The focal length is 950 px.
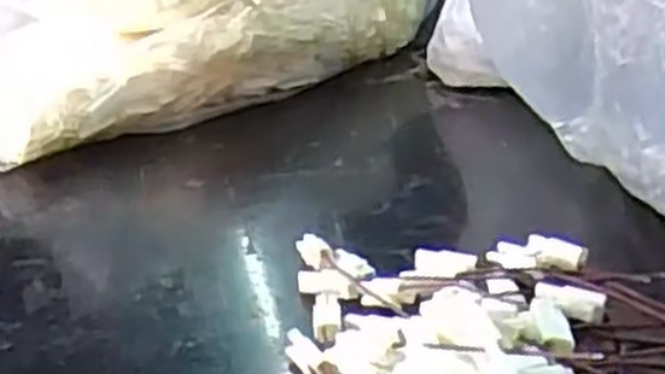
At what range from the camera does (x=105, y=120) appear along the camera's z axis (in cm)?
59.3

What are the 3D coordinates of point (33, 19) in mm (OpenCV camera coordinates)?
(-252, -141, 772)

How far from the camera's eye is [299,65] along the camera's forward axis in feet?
2.149

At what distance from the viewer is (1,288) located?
44.6 cm

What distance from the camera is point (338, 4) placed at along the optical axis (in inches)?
26.31

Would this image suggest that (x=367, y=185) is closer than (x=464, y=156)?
Yes

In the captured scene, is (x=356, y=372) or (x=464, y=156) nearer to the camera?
(x=356, y=372)

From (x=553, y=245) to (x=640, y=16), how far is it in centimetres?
10.1

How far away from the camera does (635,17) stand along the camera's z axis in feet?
1.295

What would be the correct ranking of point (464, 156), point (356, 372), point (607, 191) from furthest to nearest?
point (464, 156) → point (607, 191) → point (356, 372)

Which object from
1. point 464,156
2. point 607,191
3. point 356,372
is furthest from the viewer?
point 464,156

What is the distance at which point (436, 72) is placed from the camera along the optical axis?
662mm

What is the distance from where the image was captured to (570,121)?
48.9 cm

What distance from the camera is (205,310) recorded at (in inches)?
16.52

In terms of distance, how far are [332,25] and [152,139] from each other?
147mm

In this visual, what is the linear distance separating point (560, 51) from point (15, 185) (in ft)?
1.105

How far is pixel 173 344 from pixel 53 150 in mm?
254

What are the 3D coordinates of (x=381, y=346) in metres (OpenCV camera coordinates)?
(0.017, 0.057, 0.352)

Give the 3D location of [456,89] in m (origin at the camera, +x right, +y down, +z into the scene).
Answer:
(0.082, -0.066, 0.657)

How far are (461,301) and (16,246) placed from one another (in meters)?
0.248

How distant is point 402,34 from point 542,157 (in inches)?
8.30

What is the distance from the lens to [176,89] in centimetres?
63.0
